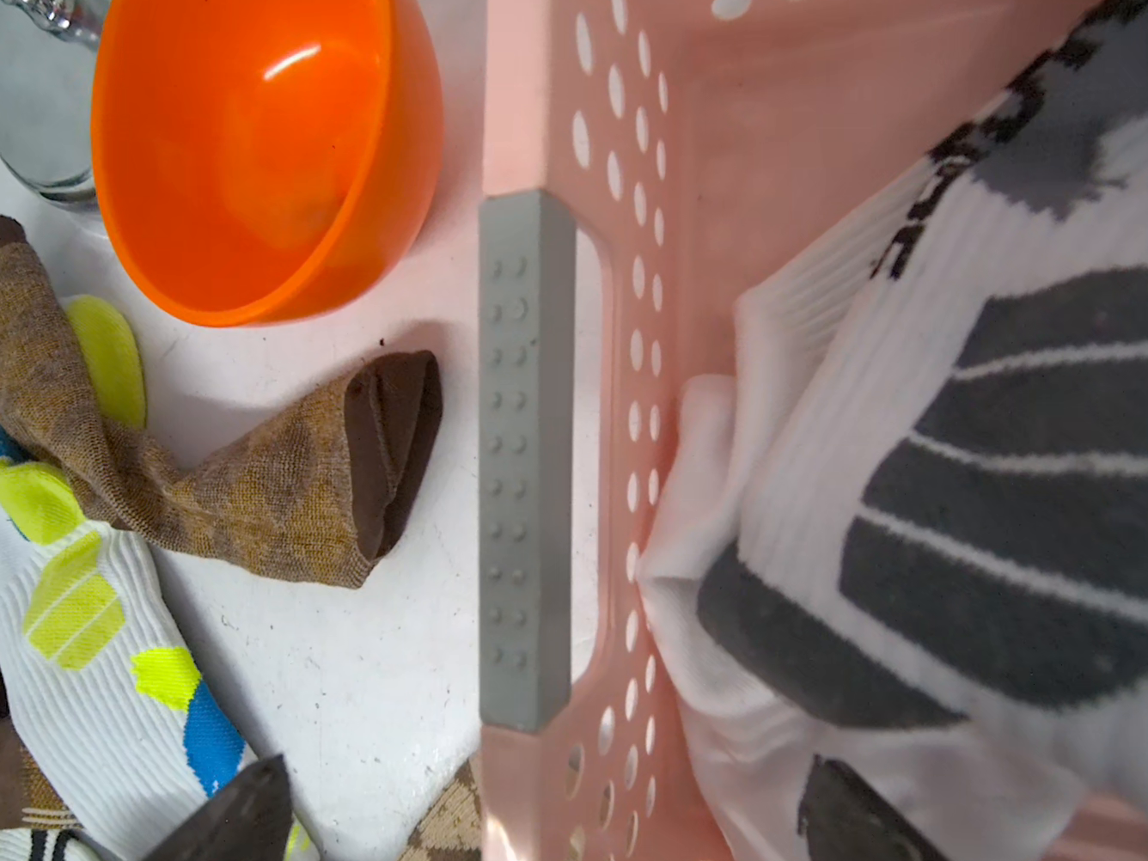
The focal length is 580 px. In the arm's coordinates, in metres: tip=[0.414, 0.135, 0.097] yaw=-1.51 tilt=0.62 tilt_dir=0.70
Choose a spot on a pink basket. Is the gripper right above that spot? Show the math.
Pink basket: pixel (529, 485)
Going straight down, the gripper lands at: (548, 793)
Error right in the picture ≈ -0.001 m
Error up in the picture ≈ 0.047 m
Picture right, in the arm's axes = (cos(yaw), sin(yaw)) = (cos(-1.51), sin(-1.51)) = (0.061, -0.998)
Picture up, in the arm's axes = (-sin(yaw), cos(yaw)) = (0.998, 0.061)
Move = error right · picture right + error up · picture up = -0.001 · (0.061, -0.998) + 0.047 · (0.998, 0.061) = (0.047, 0.004) m
Target = tip + move = (0.414, 0.135) + (0.047, 0.004) = (0.461, 0.139) m
Length of the move = √(0.047² + 0.004²) = 0.047 m
Lined up (within 0.02 m)? 0.047 ≥ 0.02, so no
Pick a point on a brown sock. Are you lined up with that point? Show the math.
Brown sock: pixel (245, 485)
Going straight down, the gripper lands at: (548, 793)
Error right in the picture ≈ -0.130 m
Error up in the picture ≈ 0.046 m
Picture right, in the arm's axes = (cos(yaw), sin(yaw)) = (cos(-1.51), sin(-1.51)) = (0.061, -0.998)
Picture up, in the arm's axes = (-sin(yaw), cos(yaw)) = (0.998, 0.061)
Move = error right · picture right + error up · picture up = -0.130 · (0.061, -0.998) + 0.046 · (0.998, 0.061) = (0.038, 0.133) m
Target = tip + move = (0.414, 0.135) + (0.038, 0.133) = (0.452, 0.268) m
Length of the move = √(0.038² + 0.133²) = 0.138 m
Lined up (within 0.02 m)? 0.138 ≥ 0.02, so no
